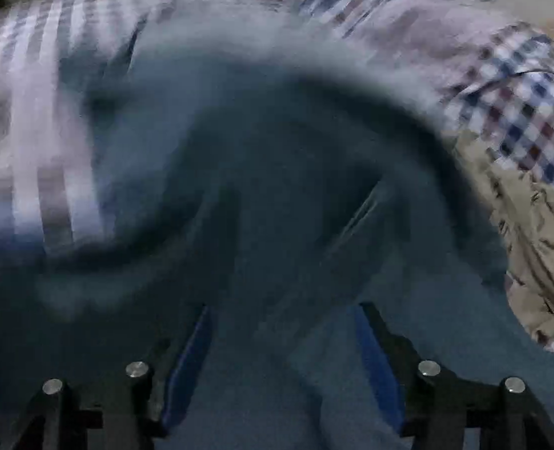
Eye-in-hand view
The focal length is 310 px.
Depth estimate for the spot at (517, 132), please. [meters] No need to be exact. About 0.39 m.
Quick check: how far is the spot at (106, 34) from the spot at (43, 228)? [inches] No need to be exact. Roughly 11 in.
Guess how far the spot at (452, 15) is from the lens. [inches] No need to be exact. I'd estimate 15 in.
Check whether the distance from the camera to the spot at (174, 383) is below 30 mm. No.
